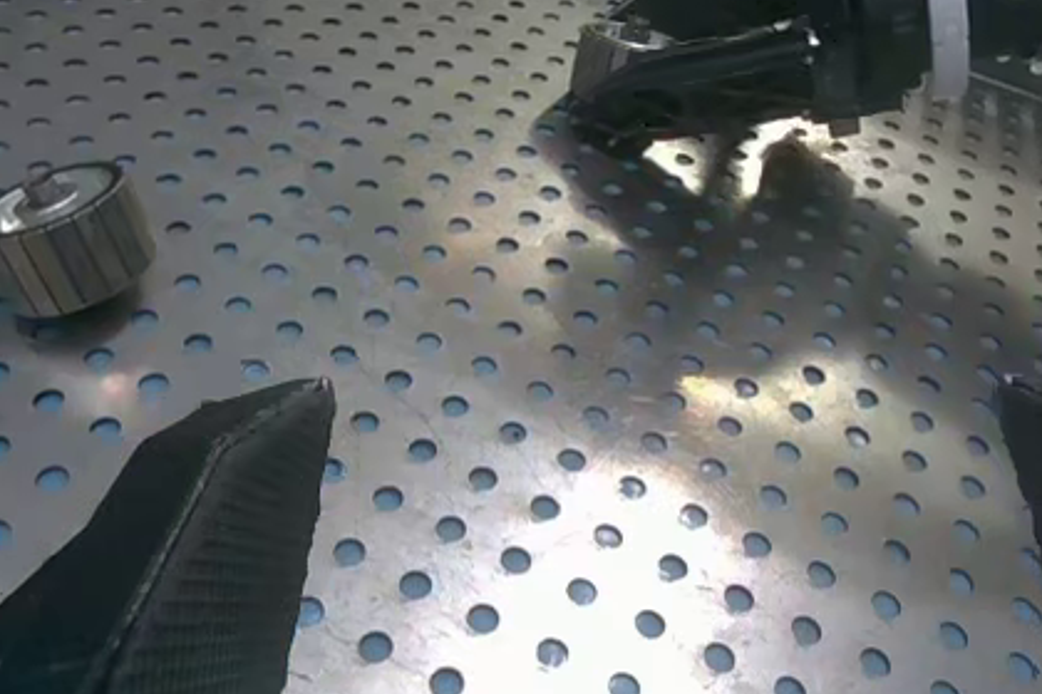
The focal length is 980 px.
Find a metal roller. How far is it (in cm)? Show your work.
Location: (65, 241)
Opposite edges: (32, 176), (97, 304)
Apparent size = √((97 − 32)² + (304 − 176)²) = 144 px
Physical size ≈ 3.3 cm
Depth = focal length × physical size ÷ apparent size = 980 × 3.3 ÷ 144 = 22.5 cm
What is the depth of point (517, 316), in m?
0.264
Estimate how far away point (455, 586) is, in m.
0.202
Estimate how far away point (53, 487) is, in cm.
20.6
